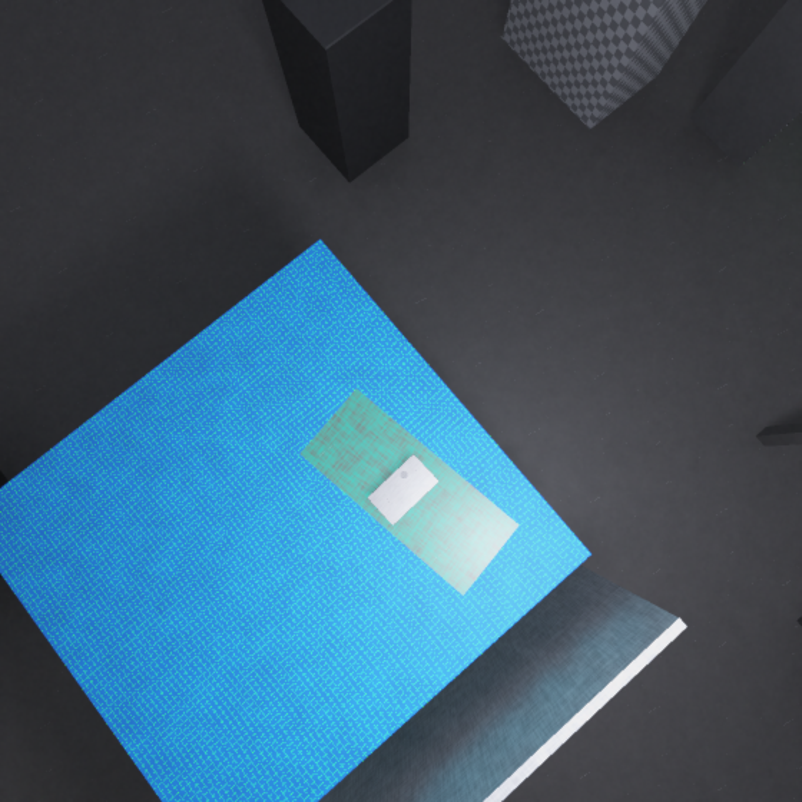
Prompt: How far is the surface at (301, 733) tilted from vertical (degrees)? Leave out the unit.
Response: 90

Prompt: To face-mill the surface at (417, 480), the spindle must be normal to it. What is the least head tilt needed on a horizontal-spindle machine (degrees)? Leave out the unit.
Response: 89

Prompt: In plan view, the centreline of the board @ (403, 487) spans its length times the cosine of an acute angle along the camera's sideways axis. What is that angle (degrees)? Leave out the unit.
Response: 43

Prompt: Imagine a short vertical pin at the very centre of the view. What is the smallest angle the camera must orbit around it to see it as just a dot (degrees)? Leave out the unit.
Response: 8

